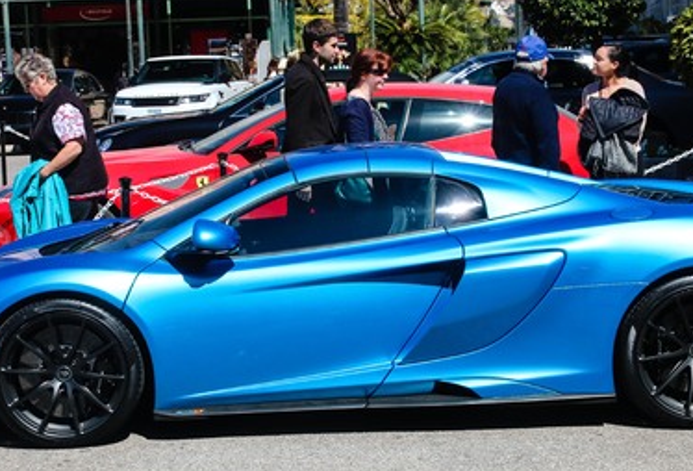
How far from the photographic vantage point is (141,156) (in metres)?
11.4

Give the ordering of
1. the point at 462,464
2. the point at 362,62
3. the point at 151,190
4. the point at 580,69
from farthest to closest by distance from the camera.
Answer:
1. the point at 580,69
2. the point at 151,190
3. the point at 362,62
4. the point at 462,464

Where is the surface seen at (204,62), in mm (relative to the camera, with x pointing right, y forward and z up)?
(-2793, 28183, 3414)

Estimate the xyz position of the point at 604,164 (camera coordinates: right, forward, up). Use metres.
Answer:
(1.69, 9.35, 0.47)

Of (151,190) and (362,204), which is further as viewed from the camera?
(151,190)

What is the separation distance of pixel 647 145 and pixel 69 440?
43.4ft

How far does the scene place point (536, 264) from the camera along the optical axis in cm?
636

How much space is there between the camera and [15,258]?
6.74 meters

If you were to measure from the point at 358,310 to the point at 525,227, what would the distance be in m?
0.86

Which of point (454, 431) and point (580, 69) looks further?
point (580, 69)

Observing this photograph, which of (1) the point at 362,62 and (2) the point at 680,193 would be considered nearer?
(2) the point at 680,193

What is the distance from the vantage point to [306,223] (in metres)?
6.45

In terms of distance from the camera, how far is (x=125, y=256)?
21.1 feet

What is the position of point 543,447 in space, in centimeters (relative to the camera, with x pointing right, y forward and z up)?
(87, 628, -93)

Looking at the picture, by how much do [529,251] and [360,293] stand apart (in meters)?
0.78

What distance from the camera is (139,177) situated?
11.1 metres

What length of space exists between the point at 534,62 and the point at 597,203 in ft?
7.49

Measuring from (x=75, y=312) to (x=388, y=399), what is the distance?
56.5 inches

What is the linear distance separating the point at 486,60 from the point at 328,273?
13977 mm

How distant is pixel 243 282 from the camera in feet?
20.6

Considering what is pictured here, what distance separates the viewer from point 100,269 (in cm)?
634

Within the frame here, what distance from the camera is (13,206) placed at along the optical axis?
883cm

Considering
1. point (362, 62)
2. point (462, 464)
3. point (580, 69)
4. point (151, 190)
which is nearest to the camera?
point (462, 464)
